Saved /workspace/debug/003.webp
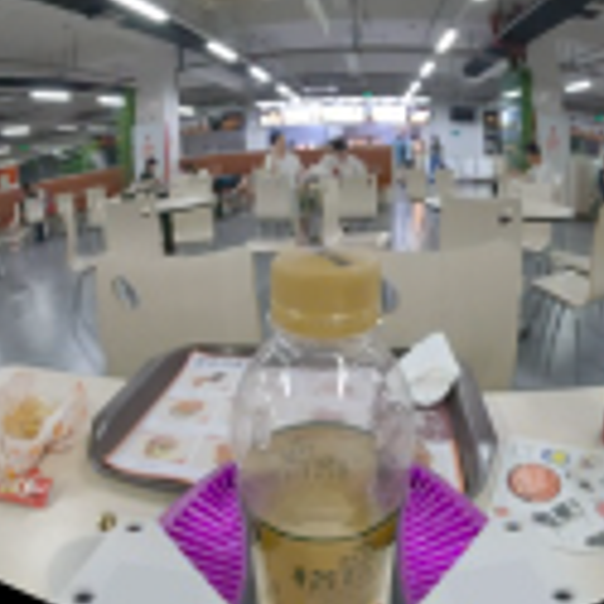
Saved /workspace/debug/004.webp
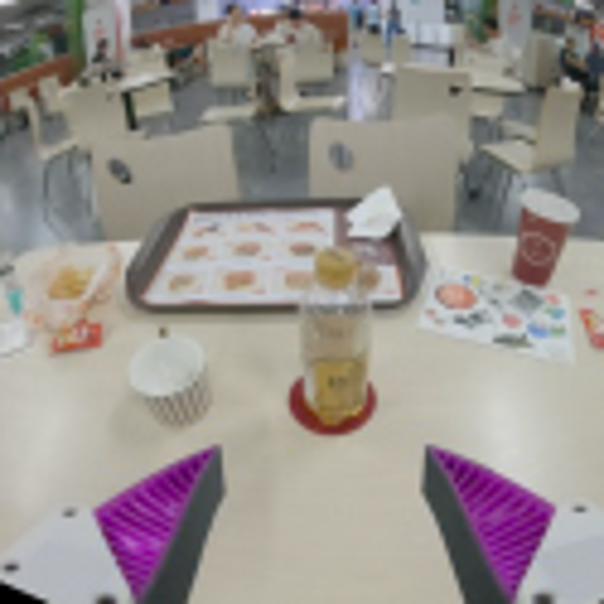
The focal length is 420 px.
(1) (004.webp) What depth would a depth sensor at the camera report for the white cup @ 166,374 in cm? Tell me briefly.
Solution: The white cup @ 166,374 sits 40.8 centimeters from the camera.
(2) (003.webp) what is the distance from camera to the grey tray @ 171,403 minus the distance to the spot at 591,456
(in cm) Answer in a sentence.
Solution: Taking the spot at 591,456 as the reference, the grey tray @ 171,403 is farther away by 16.0 centimeters.
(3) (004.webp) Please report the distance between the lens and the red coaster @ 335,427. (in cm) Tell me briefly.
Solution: The depth at the red coaster @ 335,427 is 40.5 centimeters.
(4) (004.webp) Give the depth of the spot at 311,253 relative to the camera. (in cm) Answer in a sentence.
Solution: The spot at 311,253 has a depth from the camera of 63.3 centimeters.
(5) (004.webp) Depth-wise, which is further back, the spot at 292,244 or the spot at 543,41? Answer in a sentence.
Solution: Between the spot at 292,244 and the spot at 543,41, the more distant from the lens is the spot at 543,41.
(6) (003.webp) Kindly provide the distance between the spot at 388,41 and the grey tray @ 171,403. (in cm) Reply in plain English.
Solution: Straight-line distance, the spot at 388,41 to the grey tray @ 171,403: 786.6 centimeters.
